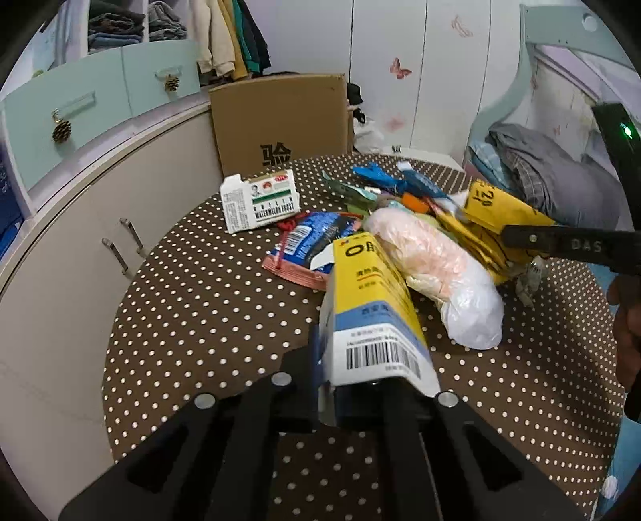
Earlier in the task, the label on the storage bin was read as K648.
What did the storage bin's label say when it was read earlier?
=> K648
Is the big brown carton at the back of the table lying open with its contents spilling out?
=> No, nothing is spilling out of it.
Determine whether the pink-and-white plastic bag located at (436,264) is located at a distance greater than 100 mm from the camera.
=> yep
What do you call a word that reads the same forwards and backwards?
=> A palindrome
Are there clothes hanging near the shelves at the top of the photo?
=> Yes, there are.
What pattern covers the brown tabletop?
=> It is covered in small white polka dots.
I need to know: is the polka-dot tablecloth located at (200,320) over 80 mm from the camera?
=> yep
